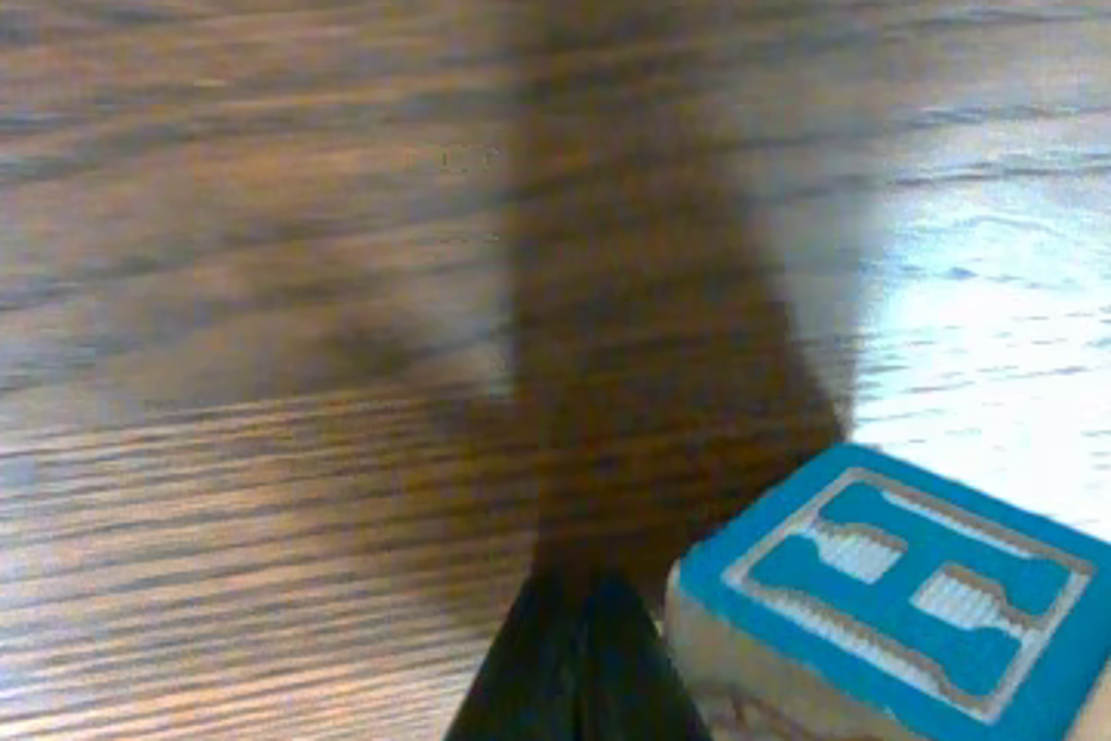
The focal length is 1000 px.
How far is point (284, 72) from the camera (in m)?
0.074
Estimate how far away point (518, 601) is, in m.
0.087
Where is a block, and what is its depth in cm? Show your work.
Position in the image: (900, 616)
Endpoints: (672, 573), (1063, 729)
Span in pixels = √((1063 - 672)² + (729 - 573)²) = 421 px
Physical span ≈ 3.1 cm
Distance = focal length × physical span / span in pixels = 1000 × 3.1 / 421 = 7.4 cm
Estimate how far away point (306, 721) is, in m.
0.094
